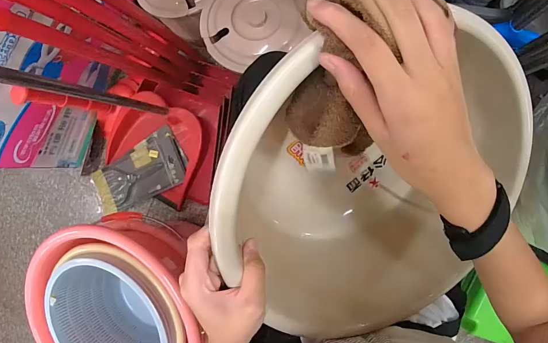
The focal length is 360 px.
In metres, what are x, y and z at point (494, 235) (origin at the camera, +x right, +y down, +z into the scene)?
(0.159, 0.044, 0.217)

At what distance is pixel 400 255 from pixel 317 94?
0.886ft

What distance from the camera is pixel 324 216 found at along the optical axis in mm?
426

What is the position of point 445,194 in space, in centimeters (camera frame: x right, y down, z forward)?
(11.1, 1.4, 20.9)

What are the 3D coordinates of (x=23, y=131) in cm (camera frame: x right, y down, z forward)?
(-51.6, -8.8, 59.4)

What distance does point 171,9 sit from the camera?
65.4cm

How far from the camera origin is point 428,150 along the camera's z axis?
193 mm

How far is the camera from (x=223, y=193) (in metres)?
0.237

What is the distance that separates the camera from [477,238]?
0.221m

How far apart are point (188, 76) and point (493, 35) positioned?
0.722 meters

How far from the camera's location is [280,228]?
41.4cm

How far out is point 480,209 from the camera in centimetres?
21.0

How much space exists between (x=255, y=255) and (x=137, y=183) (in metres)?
0.681

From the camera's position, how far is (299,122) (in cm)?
27.1

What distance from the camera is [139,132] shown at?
863 millimetres
